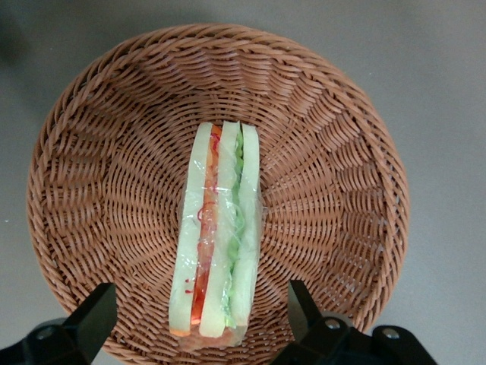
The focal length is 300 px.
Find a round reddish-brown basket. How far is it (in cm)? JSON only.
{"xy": [107, 178], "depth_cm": 26.6}
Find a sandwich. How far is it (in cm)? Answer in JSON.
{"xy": [218, 245], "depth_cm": 17.5}
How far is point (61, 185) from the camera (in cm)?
24.0
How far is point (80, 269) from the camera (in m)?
0.257
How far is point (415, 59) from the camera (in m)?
0.241
